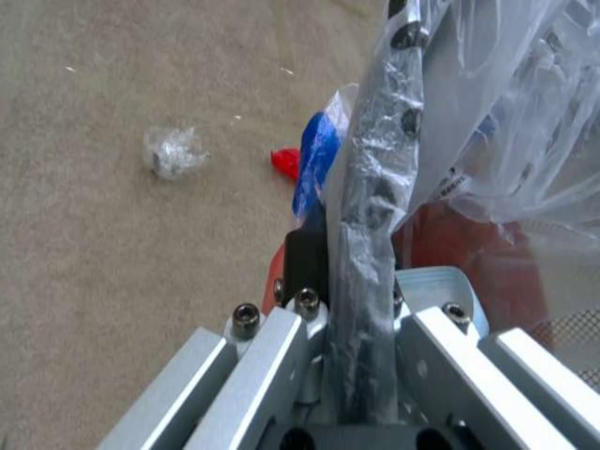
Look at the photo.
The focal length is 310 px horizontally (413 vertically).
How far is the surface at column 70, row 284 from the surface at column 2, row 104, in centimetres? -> 26.3 centimetres
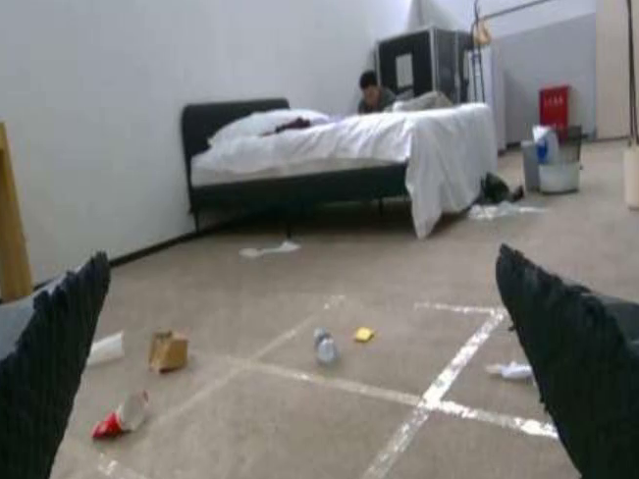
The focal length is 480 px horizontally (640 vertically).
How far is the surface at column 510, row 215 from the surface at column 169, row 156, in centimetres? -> 247.8 centimetres
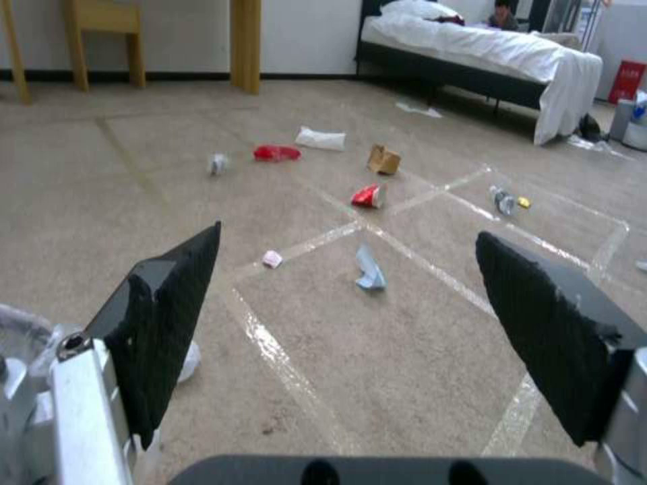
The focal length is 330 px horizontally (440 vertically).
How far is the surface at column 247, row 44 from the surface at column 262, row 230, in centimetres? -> 177.2 centimetres
